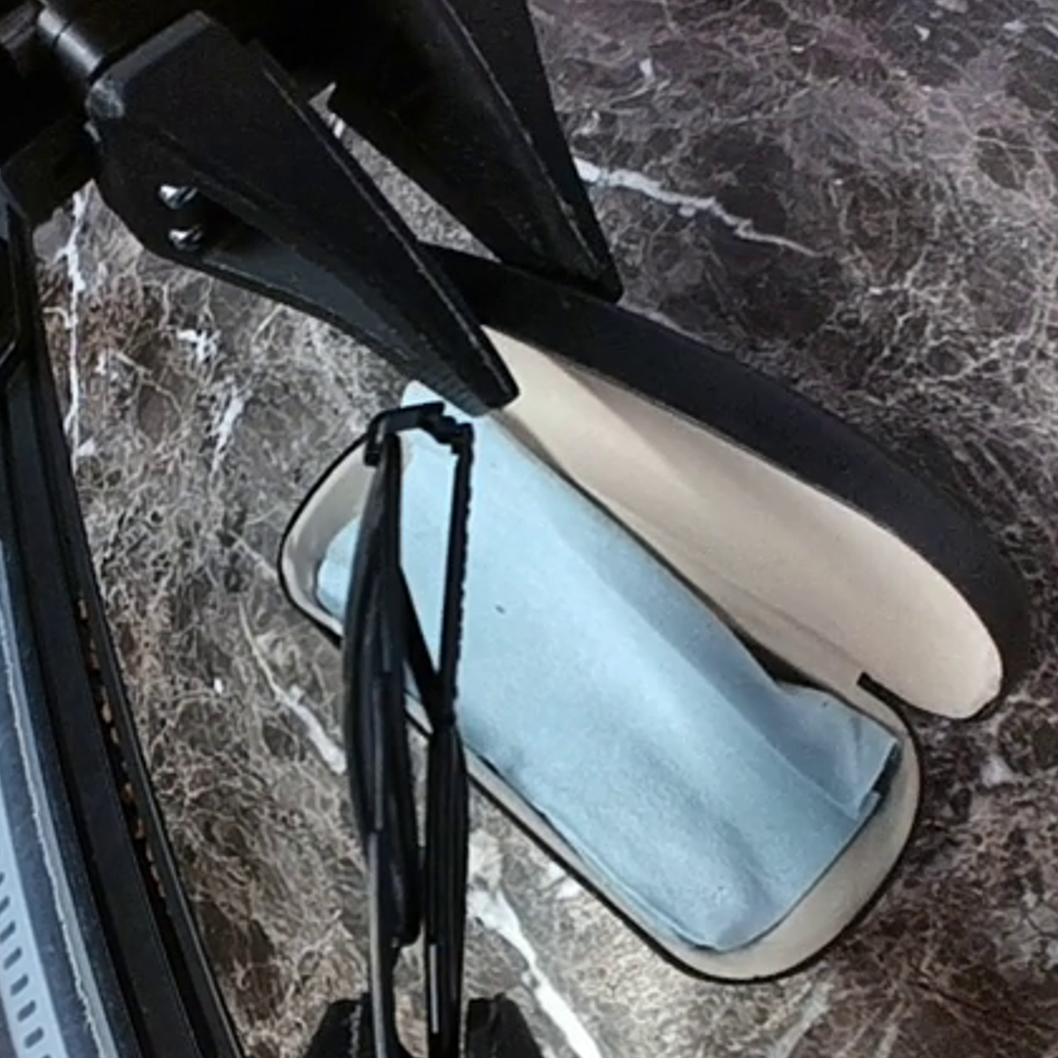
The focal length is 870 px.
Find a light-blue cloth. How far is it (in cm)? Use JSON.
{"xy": [709, 784], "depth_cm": 15.6}
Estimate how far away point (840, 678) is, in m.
0.15
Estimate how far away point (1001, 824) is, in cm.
12.9
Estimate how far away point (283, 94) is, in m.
0.10
